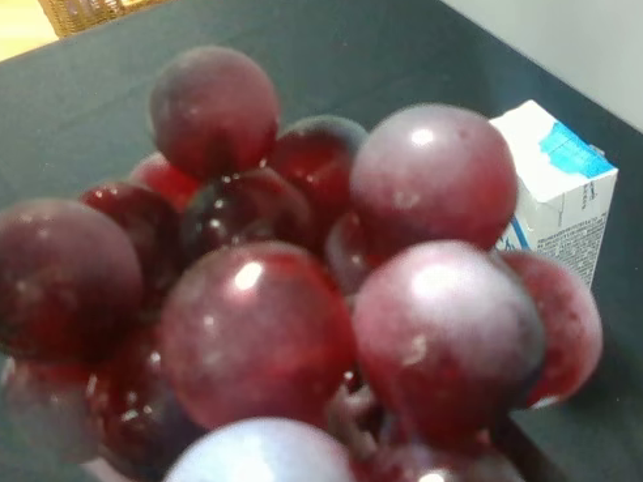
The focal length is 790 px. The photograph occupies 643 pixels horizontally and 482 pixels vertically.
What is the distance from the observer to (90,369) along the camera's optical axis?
117 millimetres

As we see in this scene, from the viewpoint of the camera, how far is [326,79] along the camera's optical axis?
569 millimetres

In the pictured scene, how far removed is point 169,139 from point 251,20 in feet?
1.69

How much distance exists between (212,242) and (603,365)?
1.060 ft

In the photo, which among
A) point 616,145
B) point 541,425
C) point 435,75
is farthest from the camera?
point 435,75

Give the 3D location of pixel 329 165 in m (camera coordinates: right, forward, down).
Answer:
(0.001, 0.135, -0.013)

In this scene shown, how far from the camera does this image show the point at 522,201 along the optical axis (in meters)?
0.34

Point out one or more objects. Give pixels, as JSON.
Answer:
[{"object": "grapes", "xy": [255, 325]}]

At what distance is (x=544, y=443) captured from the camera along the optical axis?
1.228 feet

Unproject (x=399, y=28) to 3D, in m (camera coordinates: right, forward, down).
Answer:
(0.059, 0.603, -0.161)

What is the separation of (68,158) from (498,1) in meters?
0.32

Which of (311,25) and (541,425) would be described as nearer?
(541,425)

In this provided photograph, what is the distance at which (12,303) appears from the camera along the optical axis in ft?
0.34

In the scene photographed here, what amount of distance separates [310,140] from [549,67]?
45.6cm

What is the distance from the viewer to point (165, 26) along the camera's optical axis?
0.63 meters

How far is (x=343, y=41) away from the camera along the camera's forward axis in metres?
0.60

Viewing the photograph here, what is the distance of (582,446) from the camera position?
372mm

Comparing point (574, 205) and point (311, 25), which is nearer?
point (574, 205)
